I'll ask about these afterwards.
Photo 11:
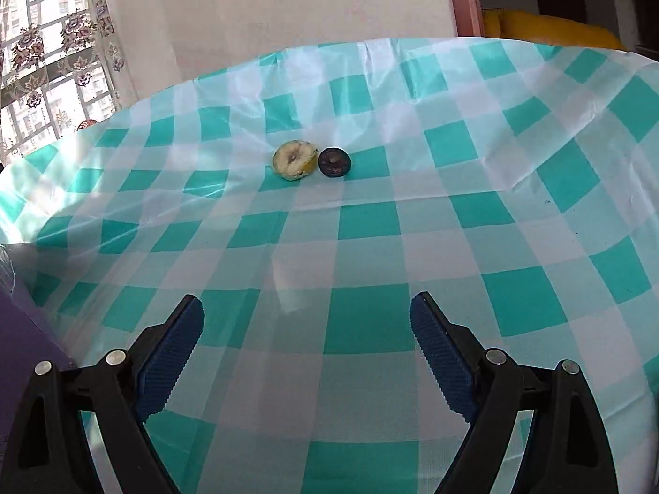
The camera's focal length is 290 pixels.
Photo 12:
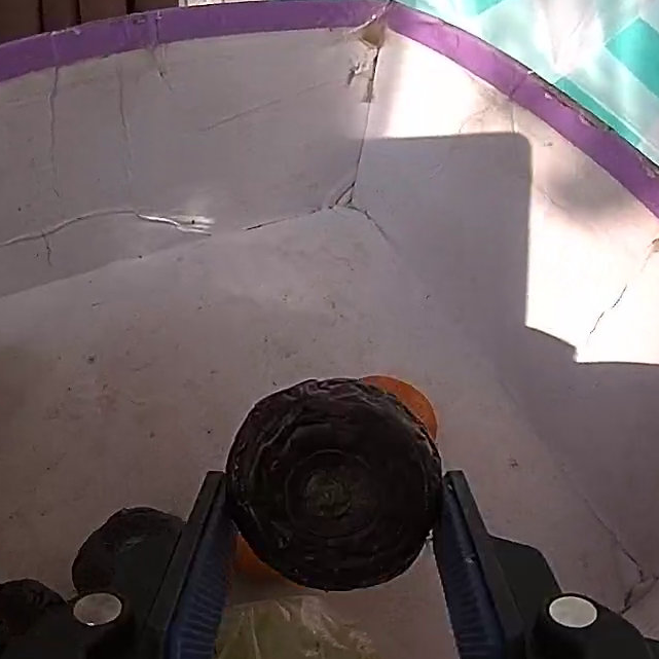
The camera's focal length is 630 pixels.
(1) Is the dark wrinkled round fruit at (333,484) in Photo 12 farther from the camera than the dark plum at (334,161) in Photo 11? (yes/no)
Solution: no
